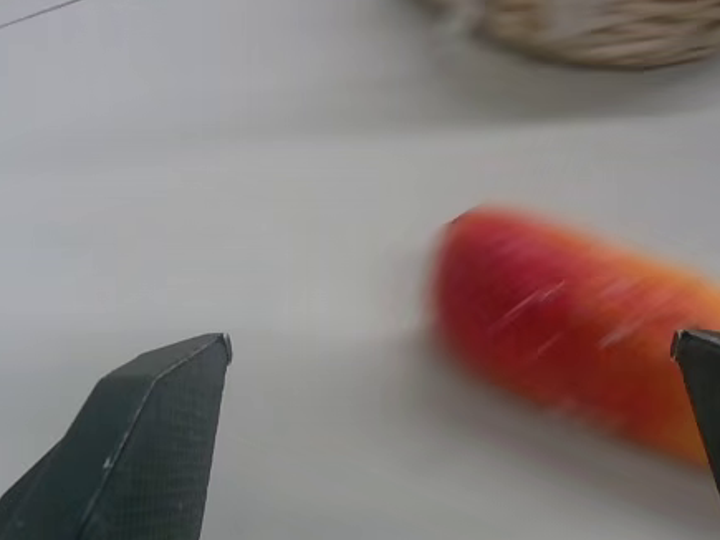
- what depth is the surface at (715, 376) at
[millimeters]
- ~87mm.
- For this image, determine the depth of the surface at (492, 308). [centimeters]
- ~16.4cm.
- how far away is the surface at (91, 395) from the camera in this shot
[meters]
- ~0.072m.
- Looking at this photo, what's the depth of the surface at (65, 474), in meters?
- ~0.061m.
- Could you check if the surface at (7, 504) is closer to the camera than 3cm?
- No.
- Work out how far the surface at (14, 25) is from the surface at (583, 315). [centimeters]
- ~30.8cm.
